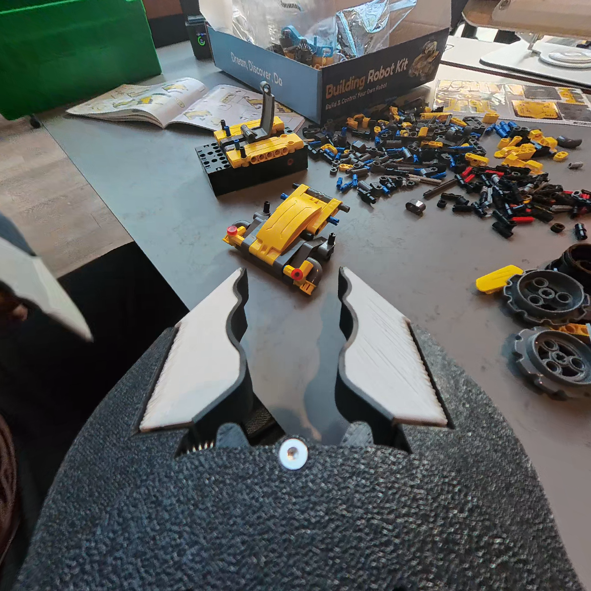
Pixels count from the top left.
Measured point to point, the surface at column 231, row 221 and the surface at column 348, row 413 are 200 millimeters apart.
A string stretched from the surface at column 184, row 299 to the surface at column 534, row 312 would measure 228 millimeters.
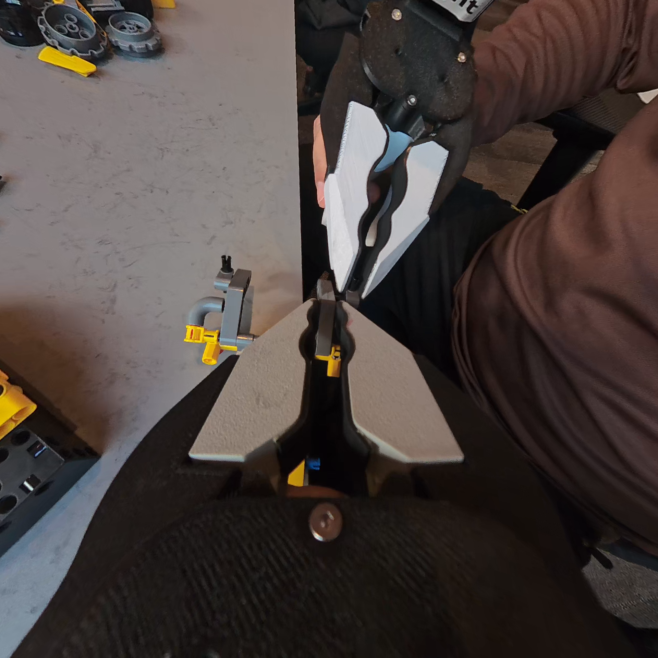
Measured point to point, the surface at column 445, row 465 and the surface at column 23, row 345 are 200 millimeters apart.
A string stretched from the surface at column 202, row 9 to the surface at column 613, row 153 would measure 394 millimeters.
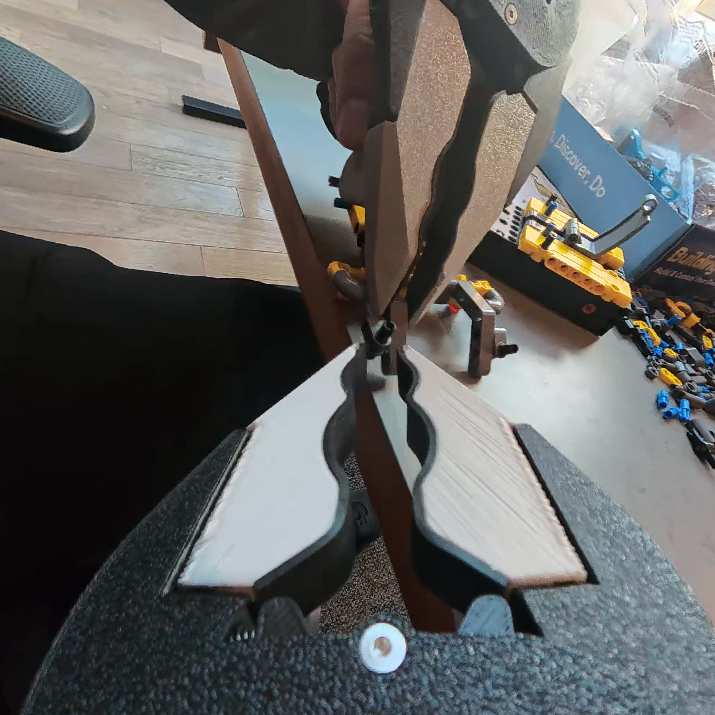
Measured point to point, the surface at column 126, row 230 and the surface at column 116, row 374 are 1053 millimeters apart.
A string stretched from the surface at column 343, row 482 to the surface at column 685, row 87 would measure 439 millimeters.
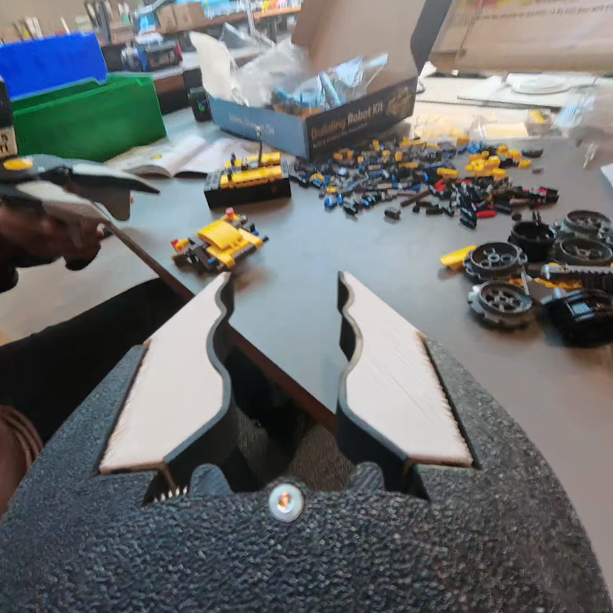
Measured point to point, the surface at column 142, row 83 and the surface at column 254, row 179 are 419 millimeters apart.
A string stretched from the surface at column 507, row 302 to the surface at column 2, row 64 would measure 1029 millimeters.
